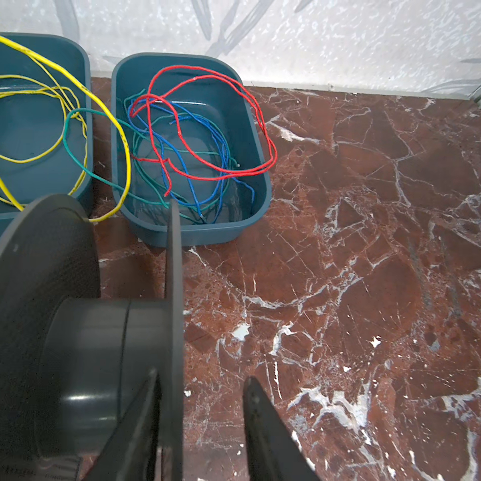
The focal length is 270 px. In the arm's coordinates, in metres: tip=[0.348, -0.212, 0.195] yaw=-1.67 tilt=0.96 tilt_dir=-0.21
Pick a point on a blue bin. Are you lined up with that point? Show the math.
Blue bin: at (22, 121)
Where the gripper would land if lowered vertically: (166, 393)
Error right in the picture ≈ -0.203 m
Error up in the picture ≈ 0.293 m
Picture right, in the arm's axes = (cos(yaw), sin(yaw)) = (cos(-1.67), sin(-1.67)) = (-0.099, -0.995)
Picture up, in the arm's axes = (-sin(yaw), cos(yaw)) = (0.995, -0.099)
Move = error right × picture right + error up × picture up = -0.203 × (-0.099, -0.995) + 0.293 × (0.995, -0.099) = (0.312, 0.173) m
Target = tip + move = (0.348, -0.212) + (0.312, 0.173) = (0.660, -0.039) m
Distance to move = √(0.312² + 0.173²) = 0.357 m
Lined up (within 0.02 m)? 0.357 ≥ 0.02, so no
